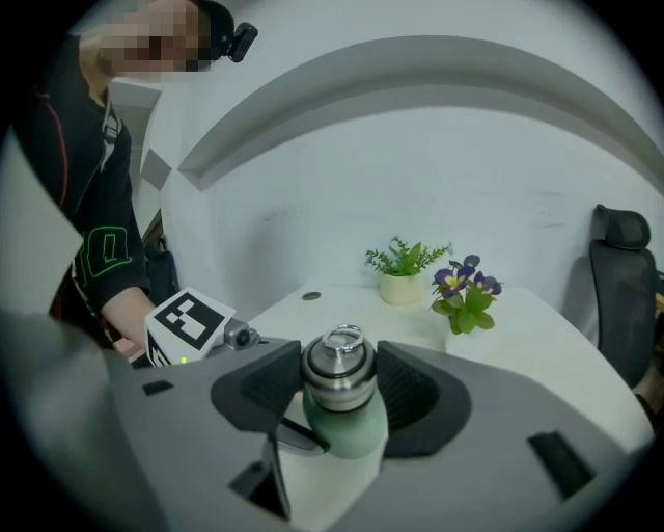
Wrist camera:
At what distance from the camera does the lid located at 337,367 appear (cm)? Round it. Just the number.
10
Where along the depth axis is the spot at pixel 417,168, counting from the camera (cm)? Round it. Just the number.
39
What is the distance between the lid located at 337,367 and the spot at pixel 460,309, measured point to point (cm)? Round it. Just the number.
19
The spot at pixel 421,371 is how far from the camera (cm)? Round it. Just the number.
6
how far away is the spot at pixel 334,352 from the camera in this shot
Report lengths in cm. Round it. Just the number.
10
Find the distance between the spot at pixel 274,394 and the camera. Report lengths in cm. Round it. Just the number.
7
